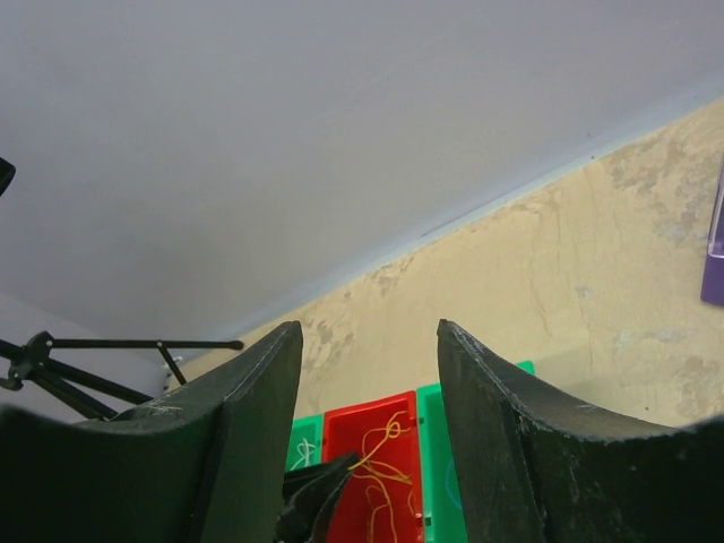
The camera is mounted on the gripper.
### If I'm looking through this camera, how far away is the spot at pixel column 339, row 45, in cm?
49.8 cm

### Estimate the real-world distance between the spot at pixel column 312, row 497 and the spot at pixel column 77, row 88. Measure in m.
0.528 m

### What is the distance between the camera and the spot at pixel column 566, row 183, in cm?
58.4 cm

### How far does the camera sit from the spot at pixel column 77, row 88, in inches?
20.5 in

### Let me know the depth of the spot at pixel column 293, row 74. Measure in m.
0.519 m

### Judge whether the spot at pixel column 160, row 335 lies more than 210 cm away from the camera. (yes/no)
no

